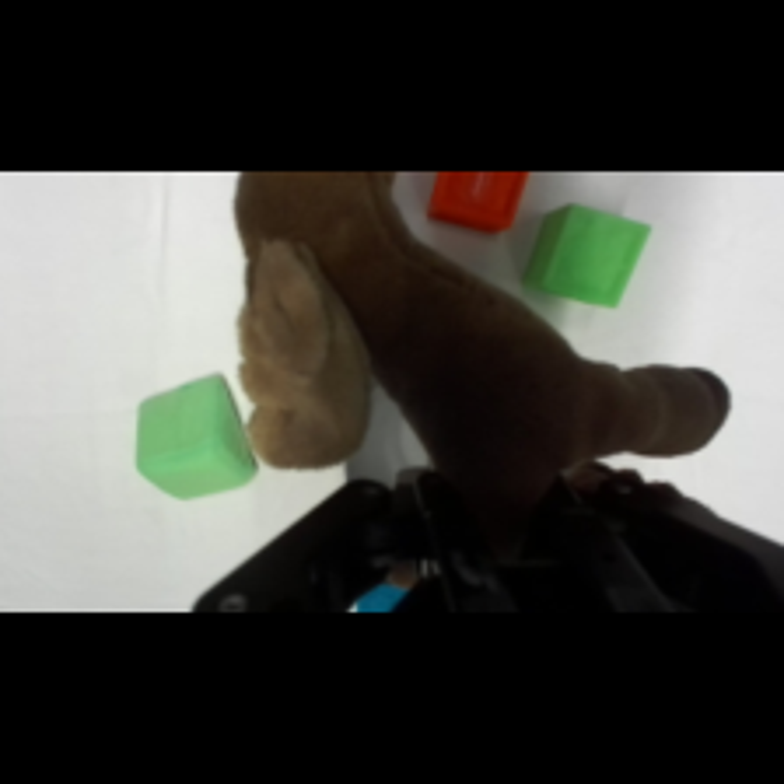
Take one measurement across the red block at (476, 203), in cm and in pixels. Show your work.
Actual span ≈ 5.6 cm
Edge pixels: (428, 203), (516, 203)
Apparent span = 516 - 428 = 88 px
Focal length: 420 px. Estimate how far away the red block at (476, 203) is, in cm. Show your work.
Depth = focal length · actual span / apparent span = 420 · 5.6 / 88 = 26.7 cm
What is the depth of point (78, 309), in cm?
35.4
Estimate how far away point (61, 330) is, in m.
0.359
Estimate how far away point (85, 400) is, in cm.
37.5
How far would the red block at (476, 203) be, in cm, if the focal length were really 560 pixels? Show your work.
Depth = focal length · actual span / apparent span = 560 · 5.6 / 88 = 35.6 cm
